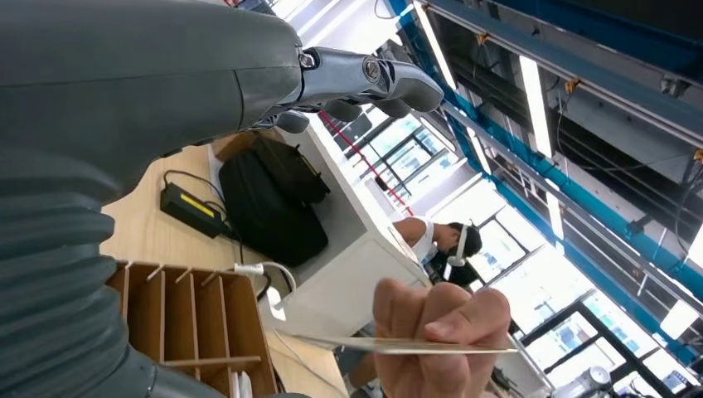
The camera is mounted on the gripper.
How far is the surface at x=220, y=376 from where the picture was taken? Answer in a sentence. Seen from the camera, the surface at x=220, y=376 lies at a depth of 28.4 centimeters.
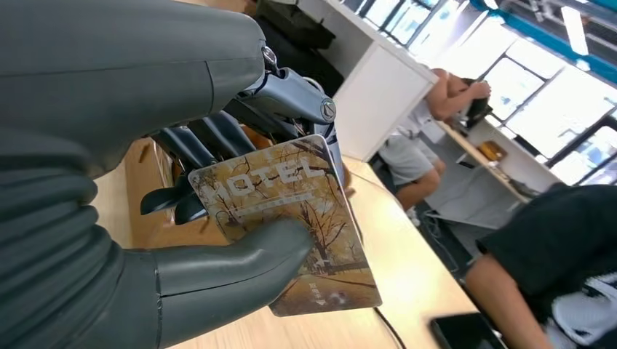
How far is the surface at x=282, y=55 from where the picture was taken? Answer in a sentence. Seen from the camera, the surface at x=282, y=55 lies at a depth of 73.5 centimeters.
